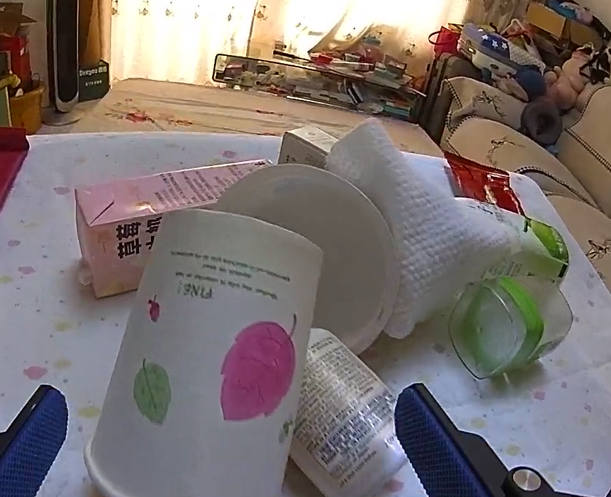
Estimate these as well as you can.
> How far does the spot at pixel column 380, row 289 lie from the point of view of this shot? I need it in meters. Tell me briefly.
About 0.181 metres from the camera.
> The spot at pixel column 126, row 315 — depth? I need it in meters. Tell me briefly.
It's roughly 0.197 metres from the lens.
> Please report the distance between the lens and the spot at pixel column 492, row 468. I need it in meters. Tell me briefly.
It's about 0.073 metres away.
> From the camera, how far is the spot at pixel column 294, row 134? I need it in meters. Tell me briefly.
Roughly 0.244 metres from the viewpoint.
